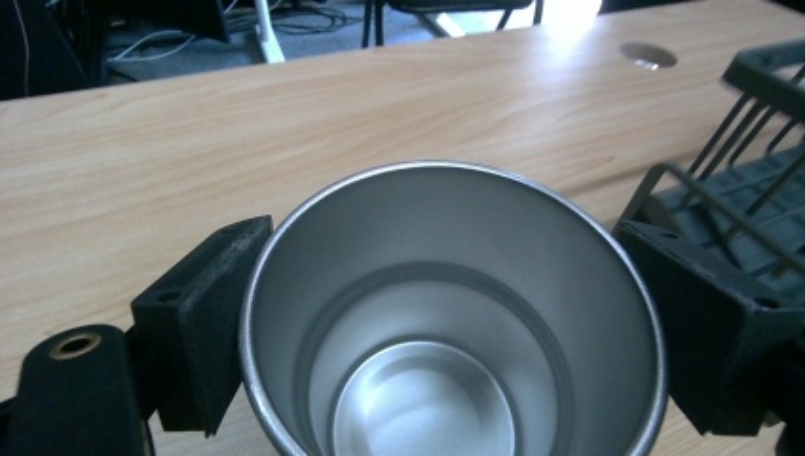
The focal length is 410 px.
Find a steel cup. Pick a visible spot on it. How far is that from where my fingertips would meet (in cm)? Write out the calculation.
Where the fingertips would meet: at (437, 255), depth ≈ 11.4 cm
Steel cup: at (418, 285), depth ≈ 11.1 cm
Forward = object depth - fingertip depth = 11.1 - 11.4 = -0.3 cm
Right of the fingertips ≈ -0.5 cm
Down from the fingertips ≈ 0.8 cm
Total distance = √(forward² + right² + down²) = √((-0.3)² + (-0.5)² + 0.8²) = 1.0 cm
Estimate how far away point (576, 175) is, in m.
0.250
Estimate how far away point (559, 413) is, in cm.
9.2
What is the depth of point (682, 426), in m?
0.152
